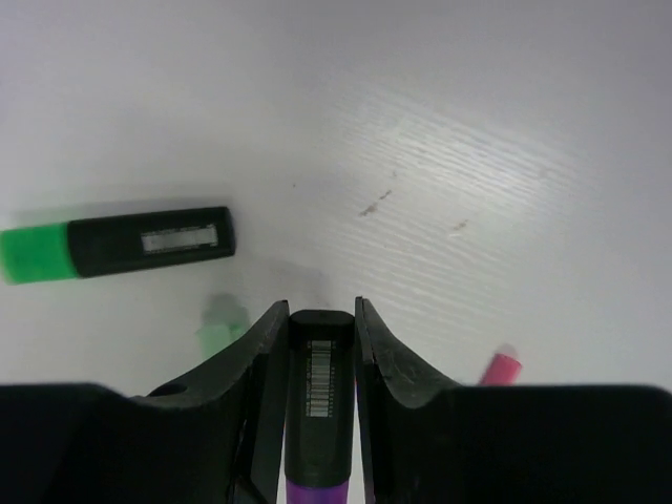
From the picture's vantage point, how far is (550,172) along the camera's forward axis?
199 mm

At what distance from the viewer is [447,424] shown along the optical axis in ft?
0.108

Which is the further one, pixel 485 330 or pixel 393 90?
pixel 485 330

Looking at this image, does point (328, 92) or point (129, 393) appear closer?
point (328, 92)

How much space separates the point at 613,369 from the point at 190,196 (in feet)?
0.779

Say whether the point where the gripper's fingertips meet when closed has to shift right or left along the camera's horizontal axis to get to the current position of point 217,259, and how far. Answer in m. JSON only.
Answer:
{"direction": "left", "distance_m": 0.054}

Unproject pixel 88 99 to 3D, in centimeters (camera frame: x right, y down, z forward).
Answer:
(-11.4, -7.1, 18.8)

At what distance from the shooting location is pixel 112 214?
7.83 inches

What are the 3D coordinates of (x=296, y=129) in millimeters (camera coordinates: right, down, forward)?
(-19, -58, 193)

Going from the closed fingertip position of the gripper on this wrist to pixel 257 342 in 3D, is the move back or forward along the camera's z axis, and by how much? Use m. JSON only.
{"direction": "back", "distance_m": 0.047}

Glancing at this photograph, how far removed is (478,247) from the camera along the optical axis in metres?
0.206

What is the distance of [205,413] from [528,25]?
208 mm

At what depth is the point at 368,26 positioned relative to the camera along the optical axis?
0.184 m

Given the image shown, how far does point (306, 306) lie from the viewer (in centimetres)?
21.0

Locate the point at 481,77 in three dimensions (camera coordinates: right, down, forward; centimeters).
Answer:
(6.6, -8.2, 18.9)

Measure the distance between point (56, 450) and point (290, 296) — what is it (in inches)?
7.00

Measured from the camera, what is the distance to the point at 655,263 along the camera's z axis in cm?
20.9

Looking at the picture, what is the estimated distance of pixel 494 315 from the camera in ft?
0.700

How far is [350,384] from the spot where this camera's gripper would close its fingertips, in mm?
30

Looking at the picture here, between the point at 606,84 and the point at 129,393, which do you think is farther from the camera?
the point at 129,393

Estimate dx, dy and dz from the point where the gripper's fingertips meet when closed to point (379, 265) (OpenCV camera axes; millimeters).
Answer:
(26, -14, 58)

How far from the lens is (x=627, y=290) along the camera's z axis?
212mm

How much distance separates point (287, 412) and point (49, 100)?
0.573ft

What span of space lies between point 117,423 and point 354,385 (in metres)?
0.124

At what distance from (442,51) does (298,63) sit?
0.065 metres
